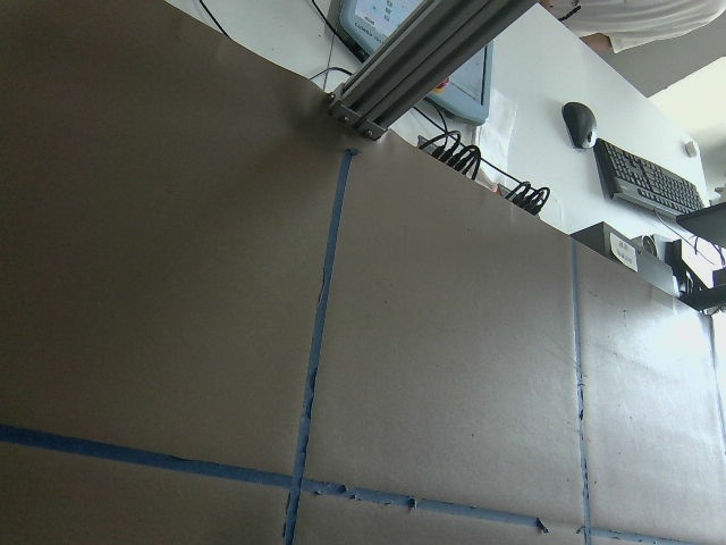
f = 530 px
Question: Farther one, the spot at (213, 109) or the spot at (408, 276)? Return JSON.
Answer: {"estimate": "spot at (408, 276)"}

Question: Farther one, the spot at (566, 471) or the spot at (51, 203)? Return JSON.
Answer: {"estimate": "spot at (566, 471)"}

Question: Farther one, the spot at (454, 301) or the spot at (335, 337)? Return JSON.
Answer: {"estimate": "spot at (454, 301)"}

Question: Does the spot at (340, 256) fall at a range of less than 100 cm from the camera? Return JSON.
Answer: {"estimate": true}

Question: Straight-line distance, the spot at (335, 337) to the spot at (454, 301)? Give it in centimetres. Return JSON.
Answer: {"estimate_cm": 17.3}

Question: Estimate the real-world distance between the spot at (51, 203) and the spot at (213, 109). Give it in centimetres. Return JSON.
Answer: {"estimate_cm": 17.4}

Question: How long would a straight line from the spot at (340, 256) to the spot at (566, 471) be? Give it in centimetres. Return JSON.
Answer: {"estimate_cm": 38.4}

